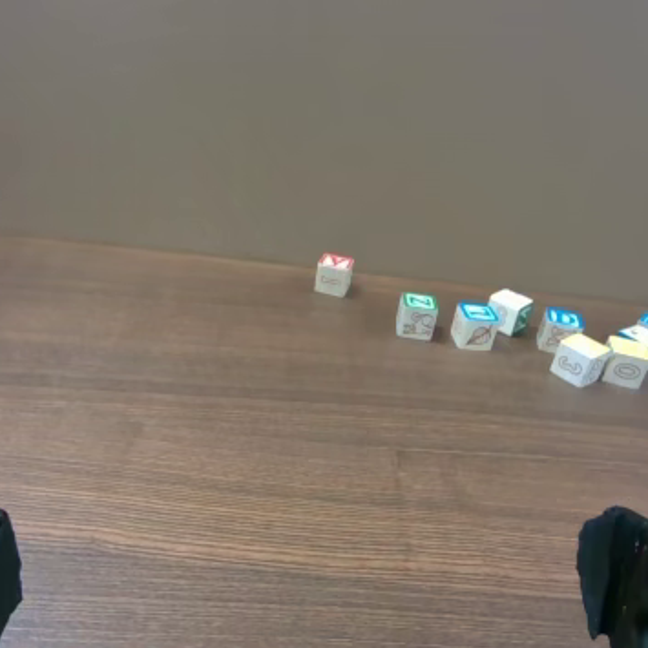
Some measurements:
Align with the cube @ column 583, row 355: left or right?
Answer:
right
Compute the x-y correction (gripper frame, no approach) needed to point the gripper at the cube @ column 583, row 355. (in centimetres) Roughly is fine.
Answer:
right by 22 cm, down by 15 cm
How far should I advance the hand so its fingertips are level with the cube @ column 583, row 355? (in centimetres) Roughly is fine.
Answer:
around 35 cm
